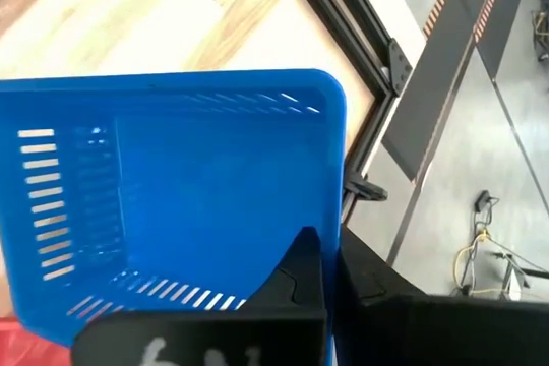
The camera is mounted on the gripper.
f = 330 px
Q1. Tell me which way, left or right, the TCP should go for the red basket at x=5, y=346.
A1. Left.

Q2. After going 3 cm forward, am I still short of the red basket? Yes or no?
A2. Yes.

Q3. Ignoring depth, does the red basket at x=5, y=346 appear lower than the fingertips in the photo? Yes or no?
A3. Yes.

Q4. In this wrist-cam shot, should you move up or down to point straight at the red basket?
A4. Down.

